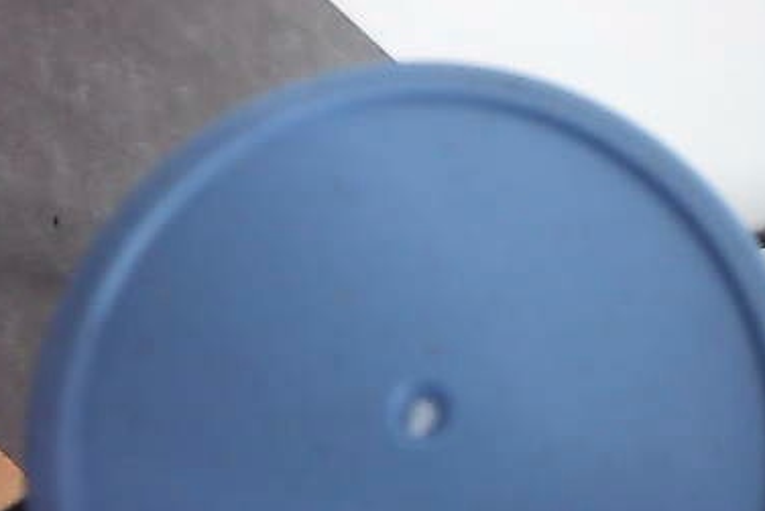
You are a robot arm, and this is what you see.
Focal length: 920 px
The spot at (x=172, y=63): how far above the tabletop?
0 mm.

